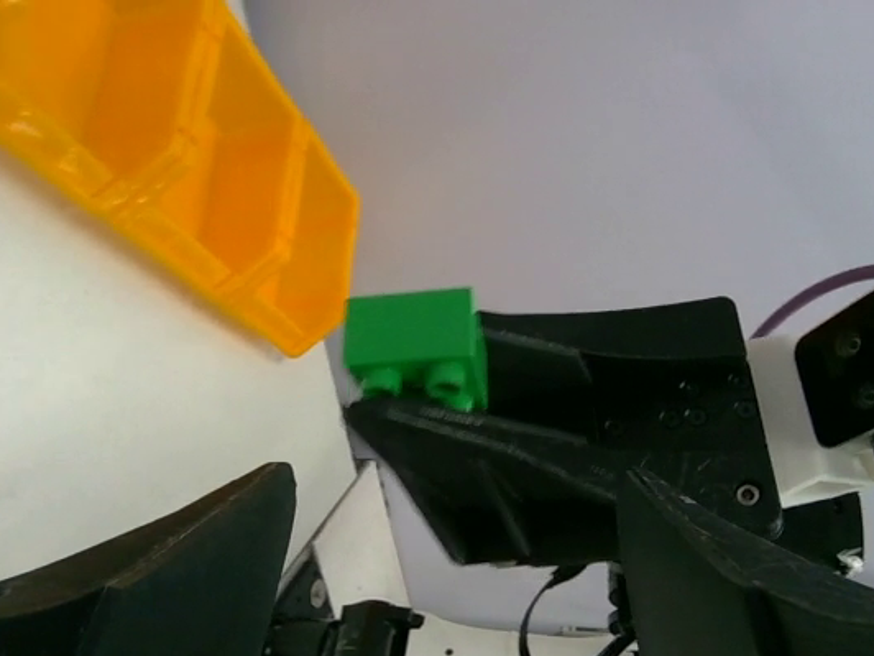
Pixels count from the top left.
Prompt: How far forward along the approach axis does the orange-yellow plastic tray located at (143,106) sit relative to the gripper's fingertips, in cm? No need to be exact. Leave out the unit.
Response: 33

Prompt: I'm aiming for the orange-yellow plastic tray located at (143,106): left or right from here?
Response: left

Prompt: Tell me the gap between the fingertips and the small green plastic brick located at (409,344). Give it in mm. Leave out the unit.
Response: 32

